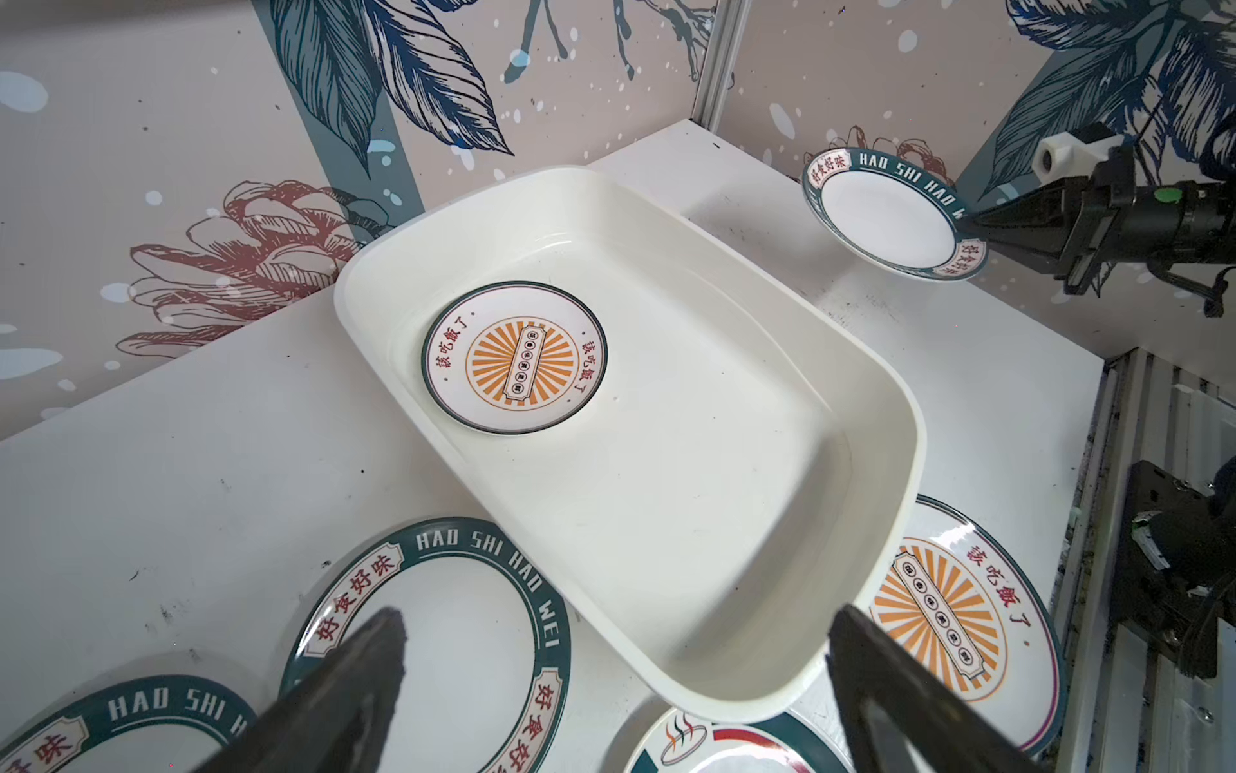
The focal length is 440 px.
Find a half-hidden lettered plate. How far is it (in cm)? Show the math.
Pixel: (692, 744)
Edges: (640, 741), (825, 741)
Apparent size = 825 − 640 = 185 px
Real size ≈ 12.9 cm
Depth = focal length × real size / apparent size = 440 × 12.9 / 185 = 30.7 cm
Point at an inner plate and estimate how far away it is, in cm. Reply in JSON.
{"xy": [156, 723], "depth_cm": 26.1}
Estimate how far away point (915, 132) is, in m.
0.626
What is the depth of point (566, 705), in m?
0.297
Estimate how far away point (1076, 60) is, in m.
0.487
